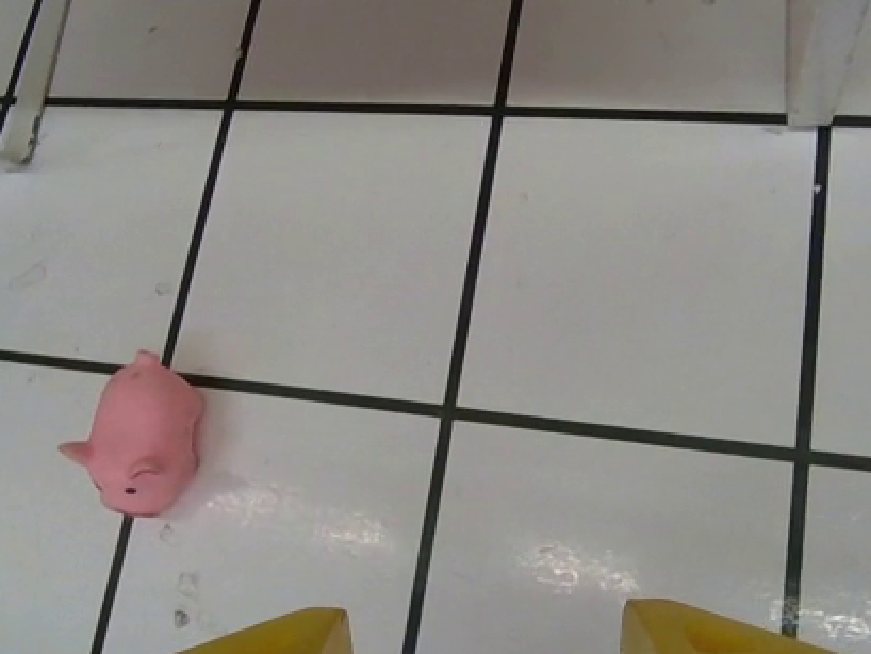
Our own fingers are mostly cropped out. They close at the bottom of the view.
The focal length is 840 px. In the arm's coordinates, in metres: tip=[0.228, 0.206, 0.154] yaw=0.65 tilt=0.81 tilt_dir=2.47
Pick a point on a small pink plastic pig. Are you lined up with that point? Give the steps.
Small pink plastic pig: pixel (137, 452)
Where the gripper would land if lowered straight down: (614, 625)
Error right in the picture ≈ -0.133 m
Error up in the picture ≈ 0.050 m
Picture right, in the arm's axes = (cos(yaw), sin(yaw)) = (cos(0.65), sin(0.65)) = (0.796, 0.605)
Picture up, in the arm's axes = (-sin(yaw), cos(yaw)) = (-0.605, 0.796)
Move = error right × picture right + error up × picture up = -0.133 × (0.796, 0.605) + 0.050 × (-0.605, 0.796) = (-0.136, -0.041) m
Target = tip + move = (0.228, 0.206) + (-0.136, -0.041) = (0.092, 0.165) m
Length of the move = √((-0.136)² + (-0.041)²) = 0.142 m
Lined up (within 0.02 m)? 0.142 ≥ 0.02, so no
